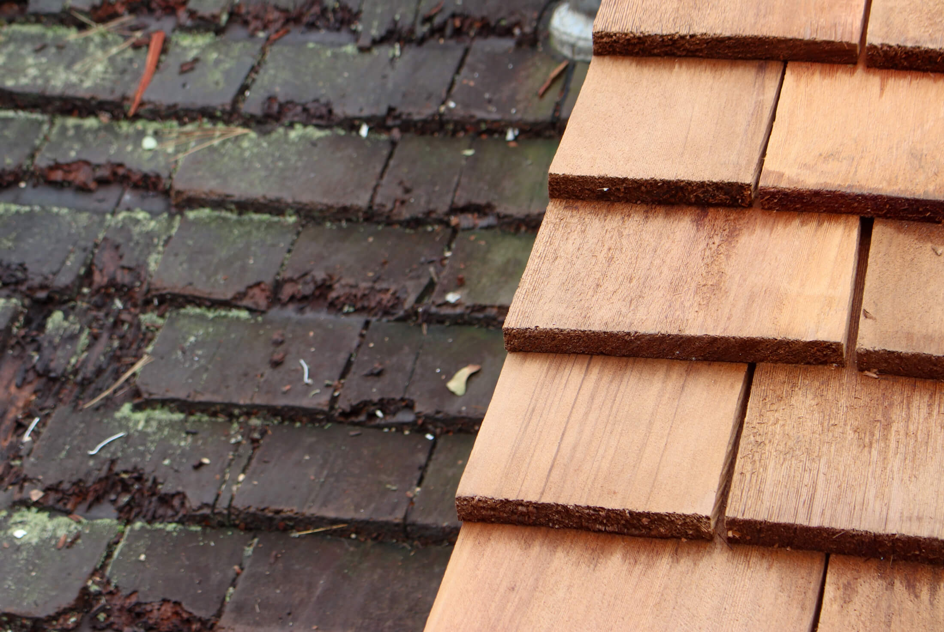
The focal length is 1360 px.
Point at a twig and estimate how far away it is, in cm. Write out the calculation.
Pixel: (148, 69)
Edge pixels: (130, 116), (161, 31)
Size in pixels = sqrt((161 - 130)**2 + (116 - 31)**2) = 90 px
Real size ~ 8.7 cm
Depth = focal length * real size / size in pixels = 1360 * 8.7 / 90 = 131.5 cm
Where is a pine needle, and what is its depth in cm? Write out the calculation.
Pixel: (199, 136)
Edge pixels: (158, 146), (250, 129)
Size in pixels = sqrt((250 - 158)**2 + (146 - 129)**2) = 94 px
Real size ~ 8.8 cm
Depth = focal length * real size / size in pixels = 1360 * 8.8 / 94 = 127.3 cm
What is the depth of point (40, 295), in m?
1.215
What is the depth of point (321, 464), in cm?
109.8
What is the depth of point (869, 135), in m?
0.861
